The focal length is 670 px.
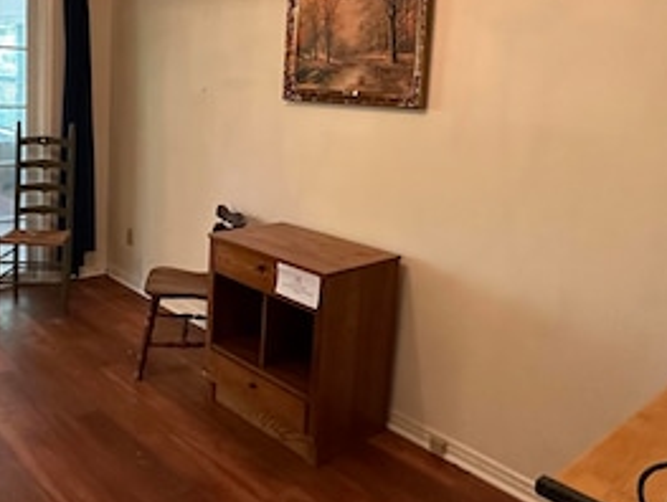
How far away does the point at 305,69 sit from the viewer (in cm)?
301

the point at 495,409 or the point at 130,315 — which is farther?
the point at 130,315

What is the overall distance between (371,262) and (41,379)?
1636 millimetres

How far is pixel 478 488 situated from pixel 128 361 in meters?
1.70

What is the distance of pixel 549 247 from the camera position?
2.43 m

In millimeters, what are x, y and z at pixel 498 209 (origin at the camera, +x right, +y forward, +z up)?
(569, 2525, 169)

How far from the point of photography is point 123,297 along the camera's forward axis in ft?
13.8

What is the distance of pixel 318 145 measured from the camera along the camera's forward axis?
308 centimetres

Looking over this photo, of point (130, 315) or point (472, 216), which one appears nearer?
point (472, 216)

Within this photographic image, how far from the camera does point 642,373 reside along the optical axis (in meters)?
2.29

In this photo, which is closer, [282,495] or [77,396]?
[282,495]

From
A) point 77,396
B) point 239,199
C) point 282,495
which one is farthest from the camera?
point 239,199

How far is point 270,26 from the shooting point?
3.18 metres

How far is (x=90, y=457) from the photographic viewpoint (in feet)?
8.28

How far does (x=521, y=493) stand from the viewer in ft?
8.64

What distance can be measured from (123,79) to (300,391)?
2.61 meters

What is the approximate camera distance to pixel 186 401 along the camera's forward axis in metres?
3.04

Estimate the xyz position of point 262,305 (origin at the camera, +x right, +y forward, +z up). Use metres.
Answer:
(-0.32, 2.88, -0.22)

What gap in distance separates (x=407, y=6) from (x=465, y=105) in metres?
0.46

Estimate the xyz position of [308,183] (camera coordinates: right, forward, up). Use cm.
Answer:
(-14, 317, 33)

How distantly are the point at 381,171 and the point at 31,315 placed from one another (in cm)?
228

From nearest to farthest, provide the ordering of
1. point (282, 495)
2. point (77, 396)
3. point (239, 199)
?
1. point (282, 495)
2. point (77, 396)
3. point (239, 199)

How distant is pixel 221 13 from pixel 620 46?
2038 mm
